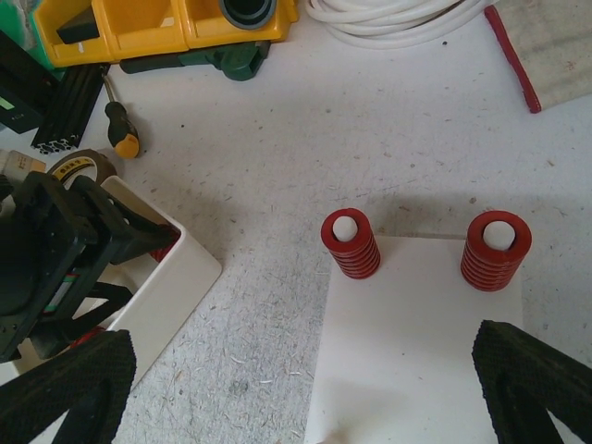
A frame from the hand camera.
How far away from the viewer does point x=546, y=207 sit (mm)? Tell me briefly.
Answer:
The distance between the lens and point x=546, y=207 is 245 millimetres.
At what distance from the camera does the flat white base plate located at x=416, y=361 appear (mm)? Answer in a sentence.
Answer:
The distance between the lens and the flat white base plate located at x=416, y=361 is 224 millimetres.
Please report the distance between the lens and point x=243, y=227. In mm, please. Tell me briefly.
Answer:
The depth of point x=243, y=227 is 318 millimetres.
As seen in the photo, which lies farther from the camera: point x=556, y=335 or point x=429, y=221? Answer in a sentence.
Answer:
Seen from the camera, of point x=556, y=335 and point x=429, y=221 the further one is point x=429, y=221.
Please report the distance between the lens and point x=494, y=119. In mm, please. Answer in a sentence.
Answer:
Seen from the camera, point x=494, y=119 lies at a depth of 287 millimetres.
